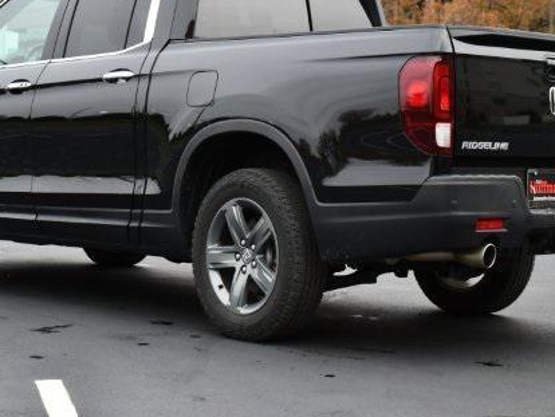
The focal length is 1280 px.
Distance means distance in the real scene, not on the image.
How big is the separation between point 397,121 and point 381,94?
15 cm

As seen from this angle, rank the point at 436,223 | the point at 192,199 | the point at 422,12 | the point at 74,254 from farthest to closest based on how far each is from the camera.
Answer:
the point at 422,12
the point at 74,254
the point at 192,199
the point at 436,223

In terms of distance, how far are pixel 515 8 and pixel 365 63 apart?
55761 millimetres

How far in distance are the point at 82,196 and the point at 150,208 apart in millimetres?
558

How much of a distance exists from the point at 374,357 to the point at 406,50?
148cm

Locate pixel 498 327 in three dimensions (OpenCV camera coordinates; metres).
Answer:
(1.21, 0.66, 7.09)

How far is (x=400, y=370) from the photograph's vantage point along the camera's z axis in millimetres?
5769

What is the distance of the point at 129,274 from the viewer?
9.38 meters

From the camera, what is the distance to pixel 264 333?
621 centimetres

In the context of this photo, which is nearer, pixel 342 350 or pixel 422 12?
pixel 342 350

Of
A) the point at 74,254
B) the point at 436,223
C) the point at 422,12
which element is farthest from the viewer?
the point at 422,12

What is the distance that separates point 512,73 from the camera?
231 inches

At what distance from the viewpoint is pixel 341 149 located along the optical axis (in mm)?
5851

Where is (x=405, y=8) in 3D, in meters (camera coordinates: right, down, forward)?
(7.21, -11.24, 71.73)

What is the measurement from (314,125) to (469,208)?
85 centimetres

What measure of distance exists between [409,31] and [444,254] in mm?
998

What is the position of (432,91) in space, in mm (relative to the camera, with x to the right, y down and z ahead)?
(672, -506, 5549)

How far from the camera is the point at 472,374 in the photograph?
18.8ft

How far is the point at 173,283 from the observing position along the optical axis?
29.0 feet

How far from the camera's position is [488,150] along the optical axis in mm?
5757

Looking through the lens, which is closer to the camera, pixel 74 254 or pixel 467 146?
pixel 467 146

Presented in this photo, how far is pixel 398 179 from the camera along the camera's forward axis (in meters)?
5.65

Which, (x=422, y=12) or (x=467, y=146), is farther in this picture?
(x=422, y=12)
